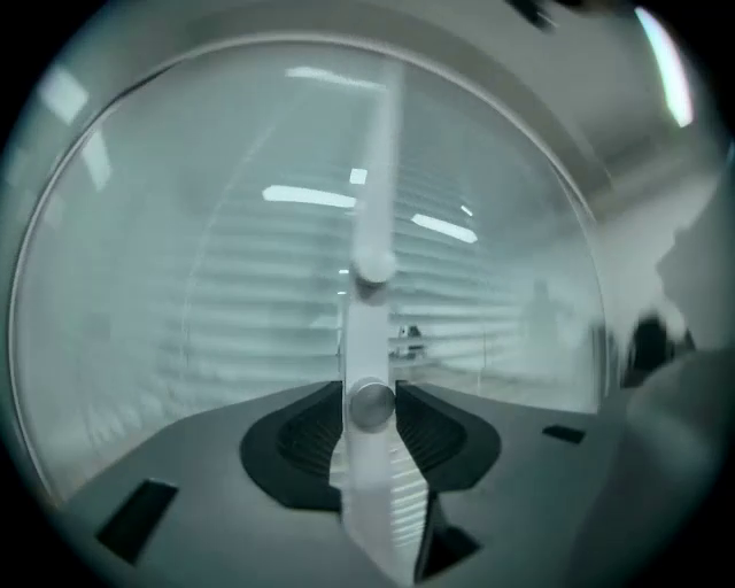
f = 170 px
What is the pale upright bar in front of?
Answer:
The pale upright bar is in front of a large, shiny, rounded surface.
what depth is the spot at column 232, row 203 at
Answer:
I'd say 15.2cm.
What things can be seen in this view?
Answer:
There is a large shiny rounded surface with bright reflections, a pale upright bar with round knob-like parts, a grey base with black patches, and a bright light overhead.
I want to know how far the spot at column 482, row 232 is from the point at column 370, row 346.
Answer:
Looks like 25.9cm.
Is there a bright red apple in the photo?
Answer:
No, there isn't.
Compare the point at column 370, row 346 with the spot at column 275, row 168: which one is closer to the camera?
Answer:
I'd say the point at column 370, row 346.
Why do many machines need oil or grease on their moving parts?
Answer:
Oil or grease reduces friction, so the parts move smoothly and wear out more slowly.
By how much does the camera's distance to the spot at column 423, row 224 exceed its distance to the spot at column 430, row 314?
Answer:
It's 2.9cm deeper.
